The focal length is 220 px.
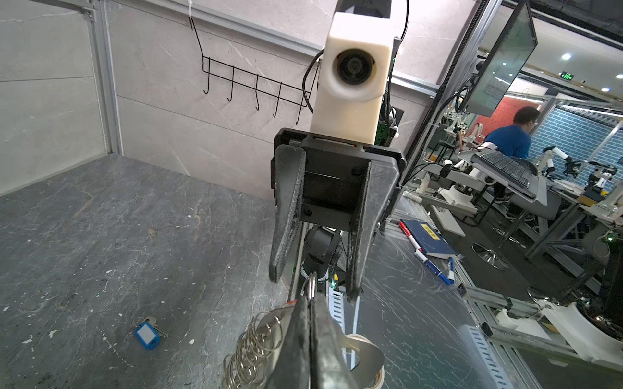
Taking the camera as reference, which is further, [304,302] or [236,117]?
[236,117]

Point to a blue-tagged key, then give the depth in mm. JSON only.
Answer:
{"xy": [146, 333], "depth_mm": 367}

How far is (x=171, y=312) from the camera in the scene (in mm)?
406

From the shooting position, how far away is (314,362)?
64 mm

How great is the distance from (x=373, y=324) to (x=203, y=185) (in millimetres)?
647

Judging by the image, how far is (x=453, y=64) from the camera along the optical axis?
0.597 m

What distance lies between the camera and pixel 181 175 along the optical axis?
0.763 metres

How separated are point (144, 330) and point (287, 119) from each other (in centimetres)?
59.7

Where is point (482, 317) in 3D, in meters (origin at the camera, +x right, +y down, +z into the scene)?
(0.477, 0.348, 0.606)

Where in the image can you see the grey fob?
[365,350]

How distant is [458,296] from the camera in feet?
2.116

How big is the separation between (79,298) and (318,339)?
53.9 centimetres

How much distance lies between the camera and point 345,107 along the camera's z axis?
0.145 meters

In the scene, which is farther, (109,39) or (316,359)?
(109,39)

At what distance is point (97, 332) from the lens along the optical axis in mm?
355

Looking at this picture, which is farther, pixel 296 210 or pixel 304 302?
pixel 296 210

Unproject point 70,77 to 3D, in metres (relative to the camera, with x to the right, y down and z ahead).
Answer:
(-0.680, -0.281, 0.613)

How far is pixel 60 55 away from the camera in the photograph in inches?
22.66

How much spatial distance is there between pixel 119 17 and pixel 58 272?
26.06 inches
